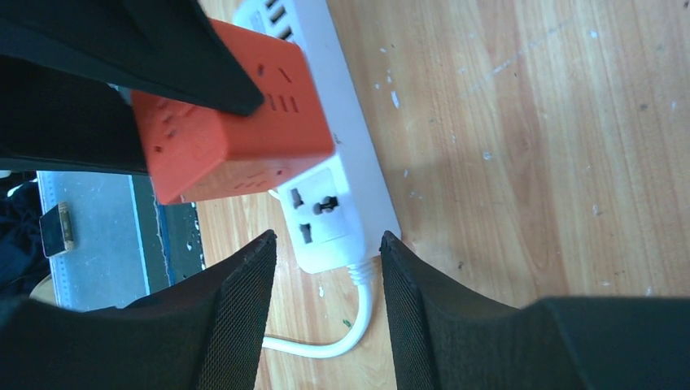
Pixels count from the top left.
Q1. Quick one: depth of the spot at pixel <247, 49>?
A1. The camera is 5.4 inches from the spot at pixel <247, 49>.

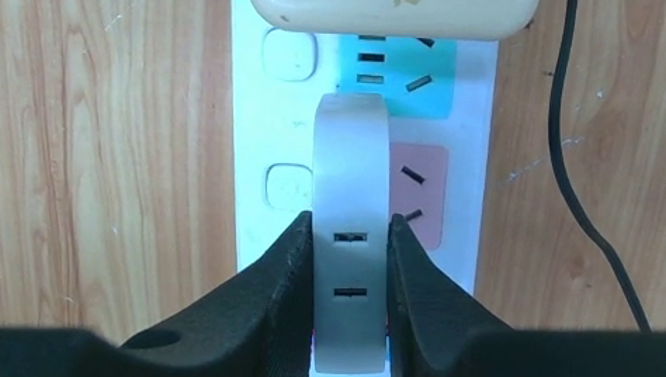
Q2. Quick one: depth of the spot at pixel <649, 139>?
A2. The camera is 7.7 inches from the spot at pixel <649, 139>.

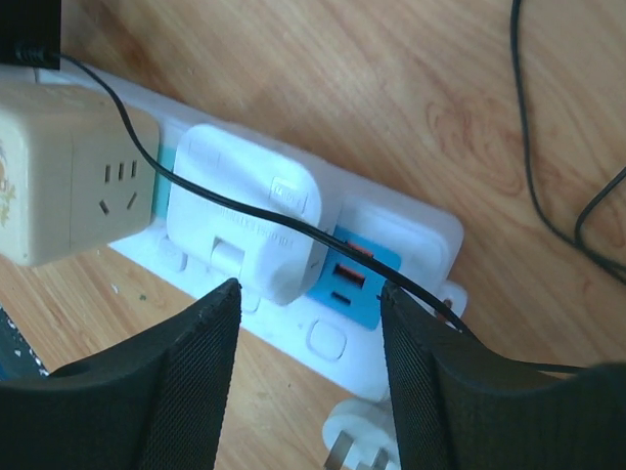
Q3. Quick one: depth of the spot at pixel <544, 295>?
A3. The camera is 6.4 inches from the spot at pixel <544, 295>.

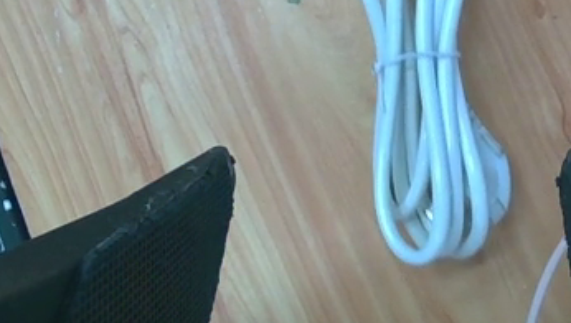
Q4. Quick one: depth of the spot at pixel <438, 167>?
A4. The camera is 11.5 inches from the spot at pixel <438, 167>.

